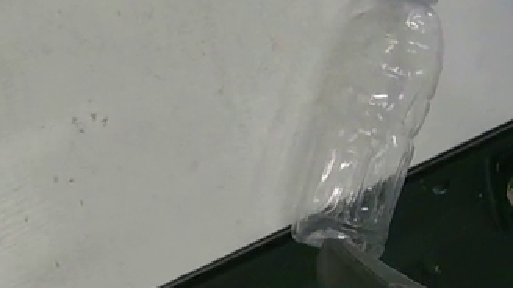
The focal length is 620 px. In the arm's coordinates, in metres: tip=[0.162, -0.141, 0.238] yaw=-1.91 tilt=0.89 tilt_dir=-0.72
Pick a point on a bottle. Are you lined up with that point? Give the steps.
Bottle: at (374, 107)
Where the gripper would land if lowered straight down: (5, 177)
Gap right in the picture: about 0.241 m
Gap up in the picture: about 0.046 m
Picture right, in the arm's axes = (cos(yaw), sin(yaw)) = (cos(-1.91), sin(-1.91)) = (-0.333, -0.943)
Picture up, in the arm's axes = (-sin(yaw), cos(yaw)) = (0.943, -0.333)
Move = gap right * picture right + gap up * picture up = 0.241 * (-0.333, -0.943) + 0.046 * (0.943, -0.333) = (-0.037, -0.243) m
New position = tip + move = (0.162, -0.141) + (-0.037, -0.243) = (0.125, -0.384) m
Length of the move = sqrt((-0.037)^2 + (-0.243)^2) = 0.246 m
Lined up (within 0.02 m)? 0.246 >= 0.02, so no
